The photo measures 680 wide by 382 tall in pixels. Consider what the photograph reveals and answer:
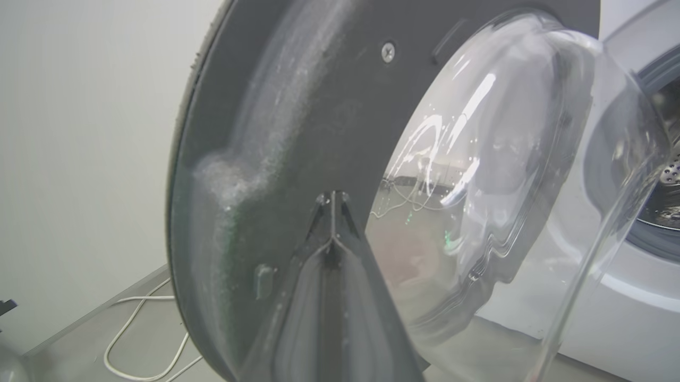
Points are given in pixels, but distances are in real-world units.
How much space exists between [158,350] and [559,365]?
90.5 cm

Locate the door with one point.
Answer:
(319, 106)

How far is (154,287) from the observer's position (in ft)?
2.585

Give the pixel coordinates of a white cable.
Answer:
[127, 324]

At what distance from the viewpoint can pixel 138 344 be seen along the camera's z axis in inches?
24.69

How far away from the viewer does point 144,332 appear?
2.151ft

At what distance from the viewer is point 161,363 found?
0.584 m

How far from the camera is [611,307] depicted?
42.8 centimetres

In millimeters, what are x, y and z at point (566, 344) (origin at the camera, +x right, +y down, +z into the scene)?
(467, 330, 507)

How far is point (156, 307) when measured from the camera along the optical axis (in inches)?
28.40

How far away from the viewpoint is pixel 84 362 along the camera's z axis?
588 mm

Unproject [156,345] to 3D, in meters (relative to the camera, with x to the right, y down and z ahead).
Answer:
(-0.444, 0.398, 0.623)

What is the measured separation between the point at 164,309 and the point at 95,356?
173 mm

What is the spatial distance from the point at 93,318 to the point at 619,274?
1225 millimetres

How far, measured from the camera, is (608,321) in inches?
17.32
